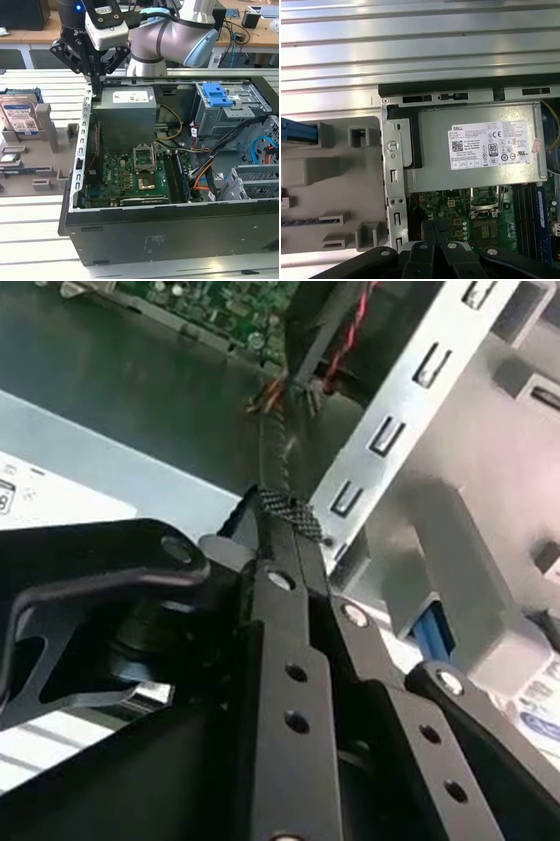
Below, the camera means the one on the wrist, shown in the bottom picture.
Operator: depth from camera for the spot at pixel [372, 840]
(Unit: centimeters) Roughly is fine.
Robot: ~8 cm
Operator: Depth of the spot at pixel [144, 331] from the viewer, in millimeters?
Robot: ~305 mm
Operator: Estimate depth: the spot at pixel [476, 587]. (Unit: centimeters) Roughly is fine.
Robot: ~30 cm
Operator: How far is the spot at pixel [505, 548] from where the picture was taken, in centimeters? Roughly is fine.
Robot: ~40 cm
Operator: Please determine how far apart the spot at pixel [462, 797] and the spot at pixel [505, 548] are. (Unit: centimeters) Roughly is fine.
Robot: ~33 cm
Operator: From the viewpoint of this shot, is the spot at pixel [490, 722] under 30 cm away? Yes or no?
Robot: Yes
